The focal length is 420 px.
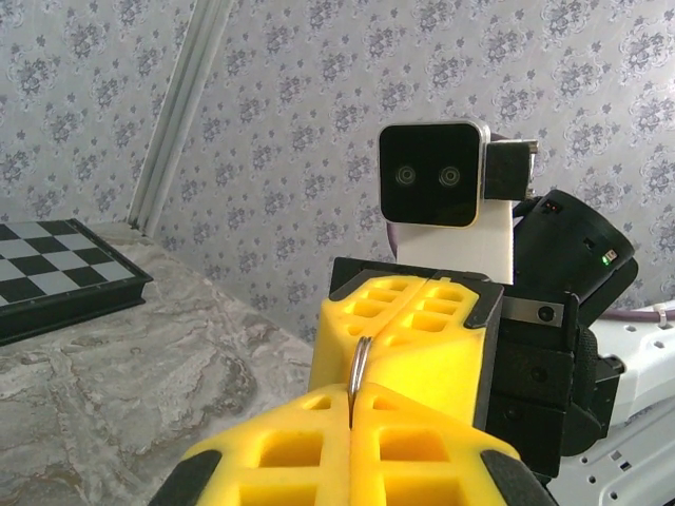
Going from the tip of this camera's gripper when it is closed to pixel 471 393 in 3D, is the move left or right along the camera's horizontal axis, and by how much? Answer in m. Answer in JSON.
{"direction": "right", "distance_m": 0.033}

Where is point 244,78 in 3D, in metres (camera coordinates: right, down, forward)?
(-0.179, -0.318, 0.747)

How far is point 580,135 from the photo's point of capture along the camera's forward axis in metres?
0.603

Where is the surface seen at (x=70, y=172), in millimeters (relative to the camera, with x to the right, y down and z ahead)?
(-443, -132, 665)

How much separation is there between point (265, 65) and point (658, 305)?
0.677 m

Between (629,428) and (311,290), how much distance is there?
52.8 centimetres

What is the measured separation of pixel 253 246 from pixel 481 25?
53.5cm

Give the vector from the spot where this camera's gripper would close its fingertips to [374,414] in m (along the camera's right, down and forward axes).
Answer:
(0.005, -0.006, -0.018)

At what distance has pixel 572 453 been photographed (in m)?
0.249

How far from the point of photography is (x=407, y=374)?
10.1 cm

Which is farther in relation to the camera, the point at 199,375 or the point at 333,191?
the point at 333,191

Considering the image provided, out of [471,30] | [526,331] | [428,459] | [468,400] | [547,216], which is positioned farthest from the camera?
[471,30]

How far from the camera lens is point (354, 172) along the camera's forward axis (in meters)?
0.716

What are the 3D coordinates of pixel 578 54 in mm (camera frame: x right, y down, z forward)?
(338, -286, 587)

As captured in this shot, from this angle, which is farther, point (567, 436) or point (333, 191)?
point (333, 191)

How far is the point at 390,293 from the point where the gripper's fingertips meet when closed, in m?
0.051

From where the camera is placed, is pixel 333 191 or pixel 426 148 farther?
pixel 333 191

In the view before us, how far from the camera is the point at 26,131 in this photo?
0.571 metres

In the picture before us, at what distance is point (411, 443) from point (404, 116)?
2.171ft

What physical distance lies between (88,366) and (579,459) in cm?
50.9

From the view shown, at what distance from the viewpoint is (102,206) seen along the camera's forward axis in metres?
0.764

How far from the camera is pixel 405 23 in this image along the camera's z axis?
2.131 feet

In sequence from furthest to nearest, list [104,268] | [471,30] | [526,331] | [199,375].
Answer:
[471,30] → [104,268] → [199,375] → [526,331]

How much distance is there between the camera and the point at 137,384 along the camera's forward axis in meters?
0.468

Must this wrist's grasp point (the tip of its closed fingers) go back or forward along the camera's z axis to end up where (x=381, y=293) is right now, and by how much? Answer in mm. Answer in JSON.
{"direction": "forward", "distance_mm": 45}

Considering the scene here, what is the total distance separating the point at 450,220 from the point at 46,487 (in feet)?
1.278

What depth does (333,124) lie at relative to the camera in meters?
0.713
